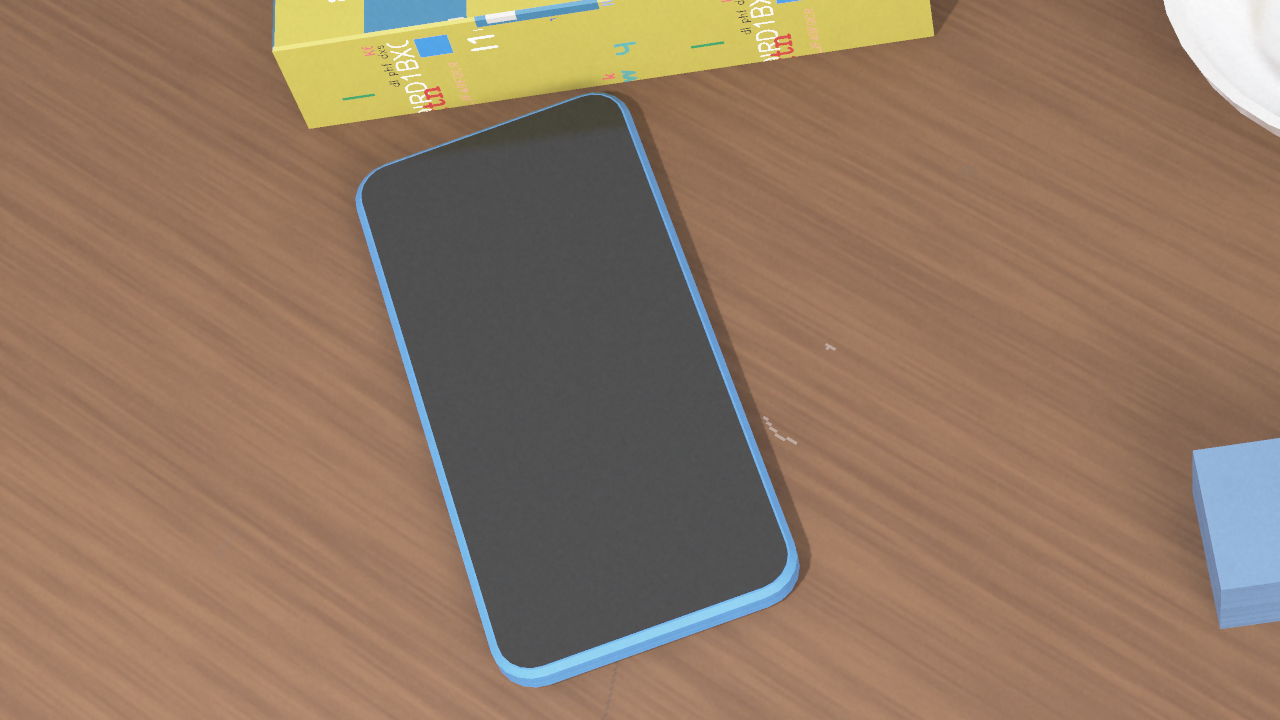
pixel <646, 580> camera distance: 63.4 cm
the phone near <572, 392> camera range: 66.4 cm
camera depth of pixel <19, 398>: 70.1 cm
viewer distance to pixel <1051, 448>: 64.3 cm
pixel <339, 72> z-depth: 70.7 cm
